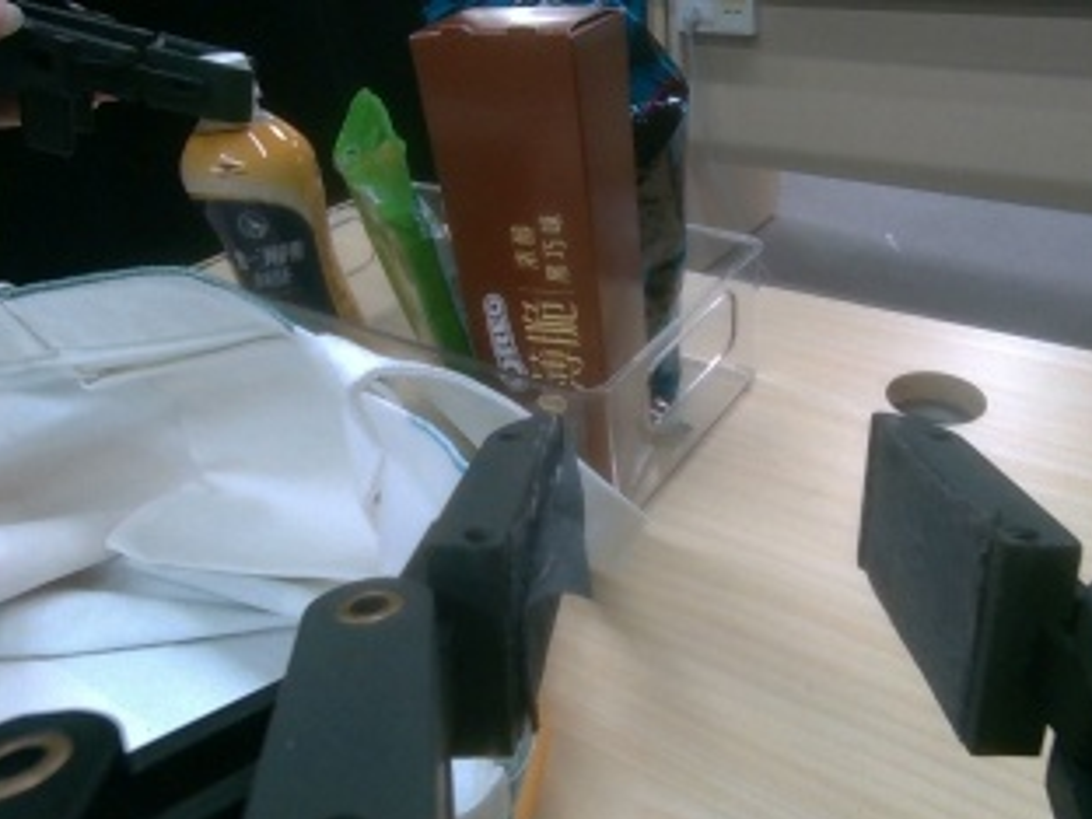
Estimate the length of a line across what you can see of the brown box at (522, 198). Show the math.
Physical size ≈ 6.5 cm
Edges: (445, 203), (634, 191)
Size in the image = √((634 - 445)² + (203 - 191)²) = 189 px
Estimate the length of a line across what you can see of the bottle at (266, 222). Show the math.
Physical size ≈ 4.8 cm
Edges: (220, 236), (324, 207)
Size in the image = √((324 - 220)² + (236 - 207)²) = 108 px
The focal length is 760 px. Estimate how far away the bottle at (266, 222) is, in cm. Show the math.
Distance from the camera = focal length · physical size / size in the image = 760 · 4.8 / 108 = 33.8 cm
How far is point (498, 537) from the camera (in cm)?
7.4
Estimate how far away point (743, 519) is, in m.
0.327
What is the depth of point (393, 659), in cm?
6.1
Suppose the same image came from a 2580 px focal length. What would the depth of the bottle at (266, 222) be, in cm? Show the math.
Distance from the camera = focal length · physical size / size in the image = 2580 · 4.8 / 108 = 114.7 cm
